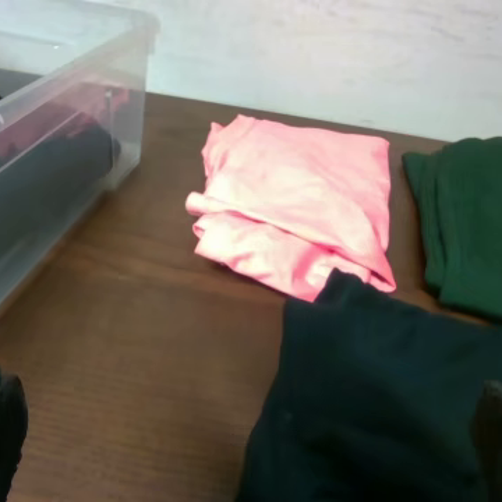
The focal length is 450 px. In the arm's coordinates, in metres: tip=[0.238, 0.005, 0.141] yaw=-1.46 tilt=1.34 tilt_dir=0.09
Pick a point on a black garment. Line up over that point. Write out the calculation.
Black garment: pixel (359, 438)
Going straight down, the gripper lands: below the image
Error right in the image: about 0.063 m
Error up in the image: about 0.065 m
Image right, in the arm's axes = (cos(yaw), sin(yaw)) = (cos(-1.46), sin(-1.46)) = (0.111, -0.994)
Image up, in the arm's axes = (-sin(yaw), cos(yaw)) = (0.994, 0.111)
Move = error right * image right + error up * image up = 0.063 * (0.111, -0.994) + 0.065 * (0.994, 0.111) = (0.072, -0.055) m
Target = tip + move = (0.238, 0.005) + (0.072, -0.055) = (0.310, -0.050) m
Length of the move = sqrt(0.072^2 + (-0.055)^2) = 0.091 m
Already lined up (within 0.02 m)? 0.091 >= 0.02, so no
